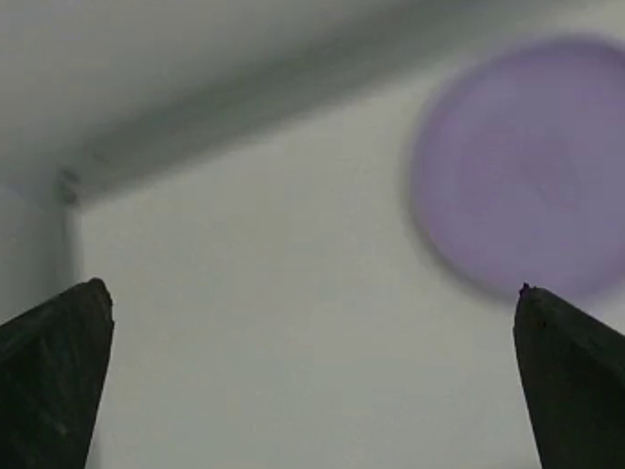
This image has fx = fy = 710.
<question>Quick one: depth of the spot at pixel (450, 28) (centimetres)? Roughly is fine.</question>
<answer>Maybe 56 cm.</answer>
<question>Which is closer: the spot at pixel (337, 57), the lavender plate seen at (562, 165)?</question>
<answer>The lavender plate seen at (562, 165) is nearer the lens.</answer>
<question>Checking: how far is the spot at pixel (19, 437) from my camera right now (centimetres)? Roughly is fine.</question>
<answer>The camera is 11 cm from the spot at pixel (19, 437).</answer>
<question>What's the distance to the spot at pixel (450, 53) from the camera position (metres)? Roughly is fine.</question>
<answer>Close to 0.55 m.</answer>
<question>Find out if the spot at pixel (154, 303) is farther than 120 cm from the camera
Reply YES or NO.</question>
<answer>NO</answer>
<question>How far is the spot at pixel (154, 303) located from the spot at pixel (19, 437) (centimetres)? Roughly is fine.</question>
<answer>I get 47 cm.</answer>
